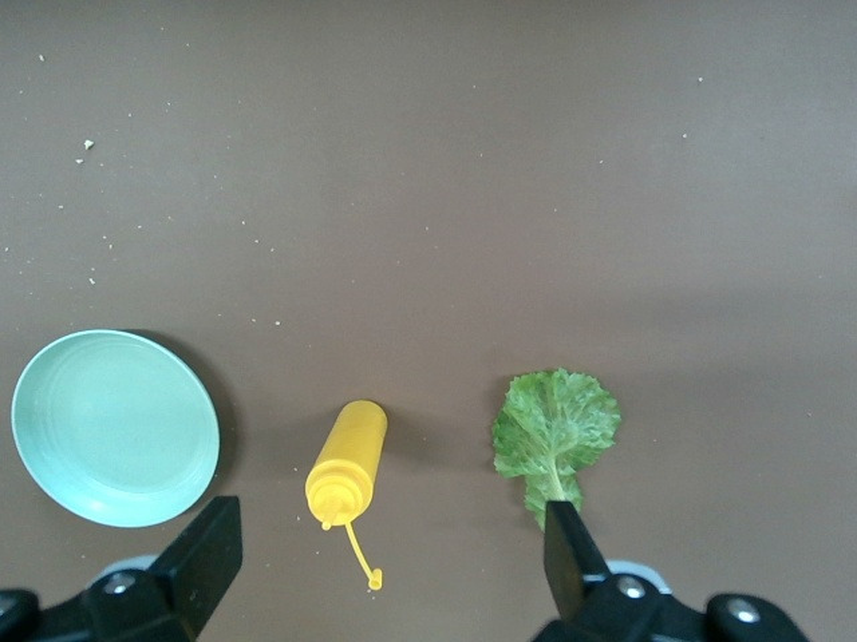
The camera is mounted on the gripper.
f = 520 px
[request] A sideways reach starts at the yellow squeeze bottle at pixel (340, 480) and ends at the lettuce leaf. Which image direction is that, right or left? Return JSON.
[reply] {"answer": "right"}
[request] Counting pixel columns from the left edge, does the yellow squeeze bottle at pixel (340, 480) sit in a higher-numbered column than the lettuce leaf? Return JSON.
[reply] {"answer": "no"}
